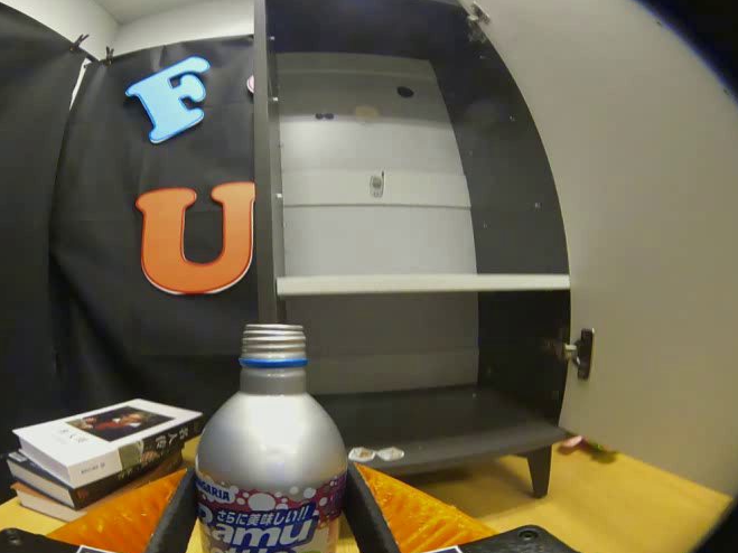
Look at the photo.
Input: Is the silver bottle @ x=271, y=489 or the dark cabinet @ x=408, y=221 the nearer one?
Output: silver bottle
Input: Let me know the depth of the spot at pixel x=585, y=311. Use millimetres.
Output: 329
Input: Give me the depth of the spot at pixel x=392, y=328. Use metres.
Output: 0.561
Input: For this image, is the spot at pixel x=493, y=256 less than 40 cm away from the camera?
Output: no
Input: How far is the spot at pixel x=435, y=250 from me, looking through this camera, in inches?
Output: 23.5
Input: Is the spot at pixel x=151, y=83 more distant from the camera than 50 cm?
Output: yes
